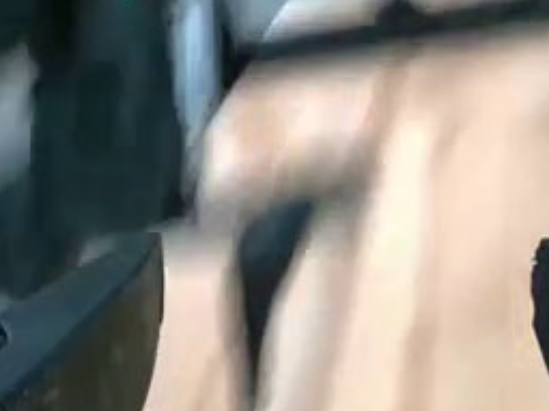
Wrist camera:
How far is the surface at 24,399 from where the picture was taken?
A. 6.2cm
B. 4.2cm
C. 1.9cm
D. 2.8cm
A. 6.2cm
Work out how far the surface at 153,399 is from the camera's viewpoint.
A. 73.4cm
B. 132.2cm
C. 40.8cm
C. 40.8cm
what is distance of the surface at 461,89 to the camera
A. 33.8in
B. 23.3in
B. 23.3in
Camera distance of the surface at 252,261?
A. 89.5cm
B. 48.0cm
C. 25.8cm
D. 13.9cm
C. 25.8cm
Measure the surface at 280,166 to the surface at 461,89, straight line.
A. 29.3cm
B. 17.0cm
B. 17.0cm
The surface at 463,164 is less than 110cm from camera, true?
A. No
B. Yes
B. Yes
